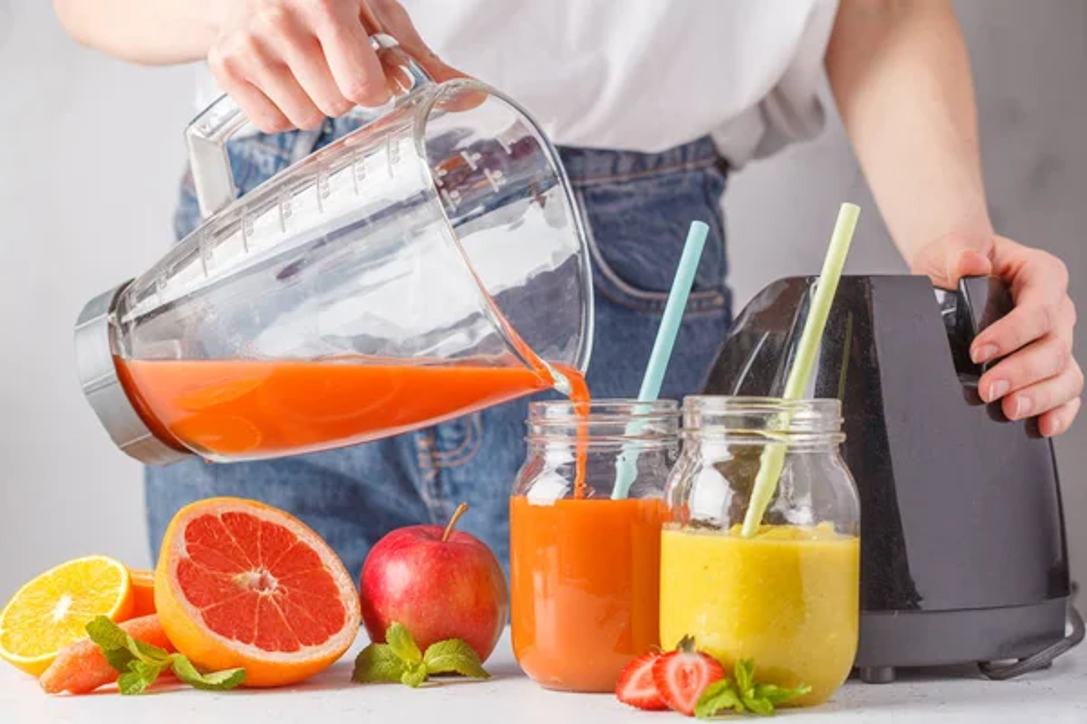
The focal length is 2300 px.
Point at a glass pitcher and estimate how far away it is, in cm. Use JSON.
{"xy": [352, 285], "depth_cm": 101.1}
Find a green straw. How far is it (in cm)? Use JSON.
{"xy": [805, 359], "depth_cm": 98.9}
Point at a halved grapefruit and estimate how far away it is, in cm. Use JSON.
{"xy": [254, 592], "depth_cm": 106.8}
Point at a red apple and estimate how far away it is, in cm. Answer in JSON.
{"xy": [435, 587], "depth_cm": 107.4}
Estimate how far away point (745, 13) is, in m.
1.324
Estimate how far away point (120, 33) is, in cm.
127.7
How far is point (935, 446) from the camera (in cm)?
103.3
